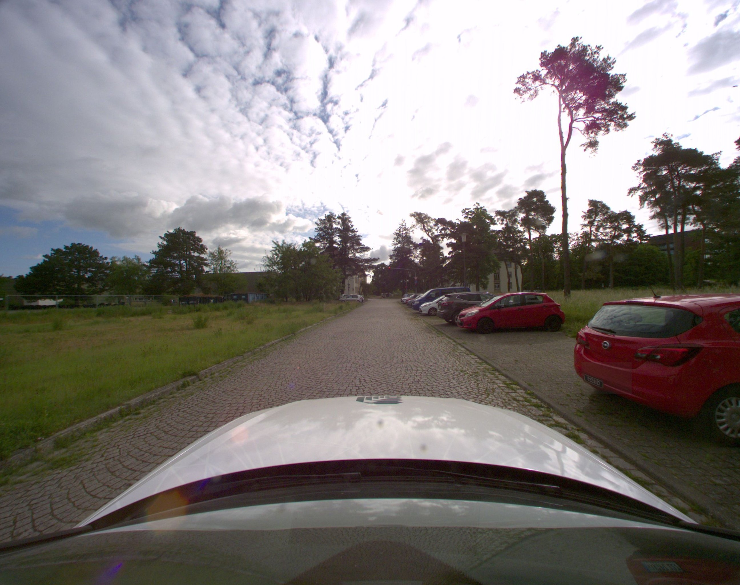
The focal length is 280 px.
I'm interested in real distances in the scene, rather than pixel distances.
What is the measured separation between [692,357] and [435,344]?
5732mm

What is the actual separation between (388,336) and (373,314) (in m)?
11.5

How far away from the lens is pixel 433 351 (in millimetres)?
7437

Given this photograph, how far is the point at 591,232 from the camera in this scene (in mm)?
63651

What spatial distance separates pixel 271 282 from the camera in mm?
44932

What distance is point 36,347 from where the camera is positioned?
30.8 feet

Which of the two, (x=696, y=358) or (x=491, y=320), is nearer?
(x=696, y=358)

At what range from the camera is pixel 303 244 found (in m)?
43.6

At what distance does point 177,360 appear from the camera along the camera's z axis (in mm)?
6234

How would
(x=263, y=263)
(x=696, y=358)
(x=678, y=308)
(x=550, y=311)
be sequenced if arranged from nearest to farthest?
(x=696, y=358)
(x=678, y=308)
(x=550, y=311)
(x=263, y=263)

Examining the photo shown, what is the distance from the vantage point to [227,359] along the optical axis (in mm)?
6850

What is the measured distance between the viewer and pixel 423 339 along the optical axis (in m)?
9.22

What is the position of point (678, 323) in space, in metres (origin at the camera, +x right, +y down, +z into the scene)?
(3.30, 0.35, 3.02)

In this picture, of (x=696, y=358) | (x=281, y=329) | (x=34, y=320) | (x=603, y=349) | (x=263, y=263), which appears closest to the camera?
(x=696, y=358)

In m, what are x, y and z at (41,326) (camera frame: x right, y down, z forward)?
(-18.45, 1.95, 15.32)

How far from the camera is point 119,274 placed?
69038mm

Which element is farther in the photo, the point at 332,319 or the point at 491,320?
the point at 332,319

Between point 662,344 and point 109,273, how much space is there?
99.6 m

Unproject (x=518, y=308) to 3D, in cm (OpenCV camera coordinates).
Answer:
(536, 66, 1036)

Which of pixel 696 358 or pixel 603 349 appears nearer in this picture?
pixel 696 358

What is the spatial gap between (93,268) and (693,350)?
103137mm

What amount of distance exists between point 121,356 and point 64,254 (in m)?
95.0

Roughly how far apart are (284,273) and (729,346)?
140ft
